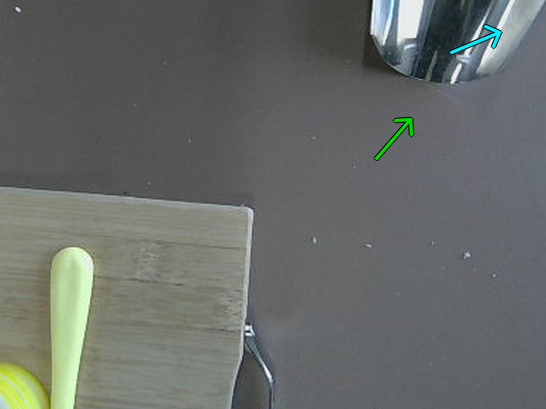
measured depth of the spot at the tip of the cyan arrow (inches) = 12.6
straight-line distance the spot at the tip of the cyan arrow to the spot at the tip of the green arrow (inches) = 2.4
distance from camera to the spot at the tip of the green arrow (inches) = 13.5
